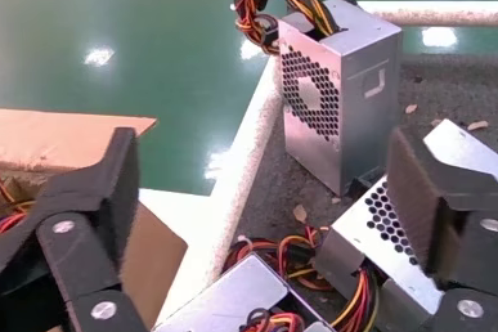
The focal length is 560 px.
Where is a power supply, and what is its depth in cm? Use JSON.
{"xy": [337, 67], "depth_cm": 45.4}
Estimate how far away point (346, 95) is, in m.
0.470
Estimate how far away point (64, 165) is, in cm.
52.7
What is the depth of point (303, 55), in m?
0.491
